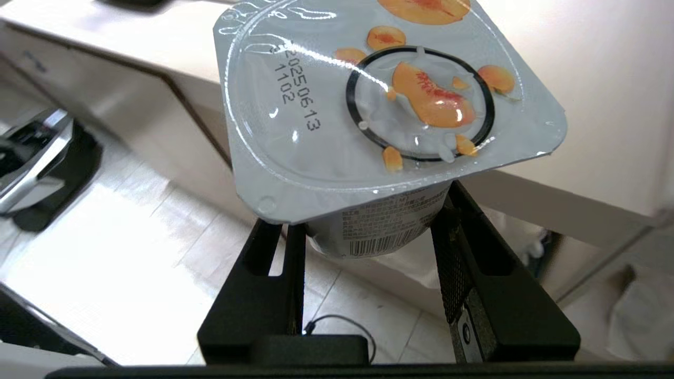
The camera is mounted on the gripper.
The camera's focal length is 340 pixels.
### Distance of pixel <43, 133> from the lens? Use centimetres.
185.8 centimetres

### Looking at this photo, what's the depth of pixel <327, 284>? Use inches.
51.5 inches

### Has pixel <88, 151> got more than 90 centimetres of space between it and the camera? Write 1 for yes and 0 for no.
1

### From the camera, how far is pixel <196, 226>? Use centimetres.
159.3 centimetres

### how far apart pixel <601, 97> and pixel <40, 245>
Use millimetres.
2366 millimetres

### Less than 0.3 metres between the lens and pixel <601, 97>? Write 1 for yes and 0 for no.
0

